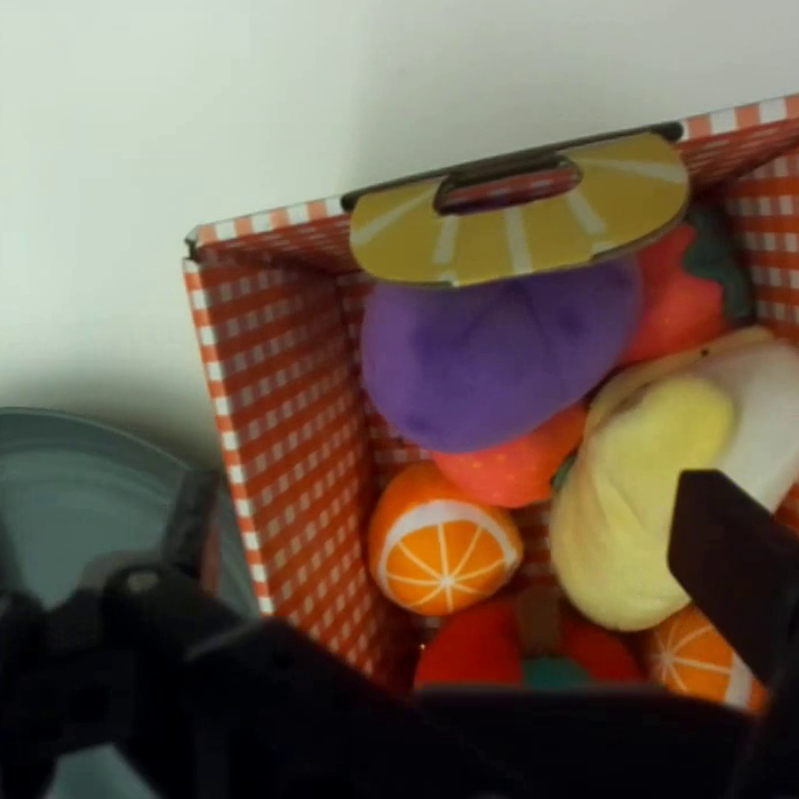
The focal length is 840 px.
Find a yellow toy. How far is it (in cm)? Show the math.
Position in the image: (621, 509)
Edge pixels: (561, 588), (789, 342)
Span in the image = √((789 − 561)² + (588 − 342)²) = 335 px
Actual span ≈ 10.6 cm
Distance = focal length × actual span ÷ span in the image = 840 × 10.6 ÷ 335 = 26.6 cm
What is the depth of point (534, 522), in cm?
31.6
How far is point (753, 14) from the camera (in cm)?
28.3
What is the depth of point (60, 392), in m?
0.37
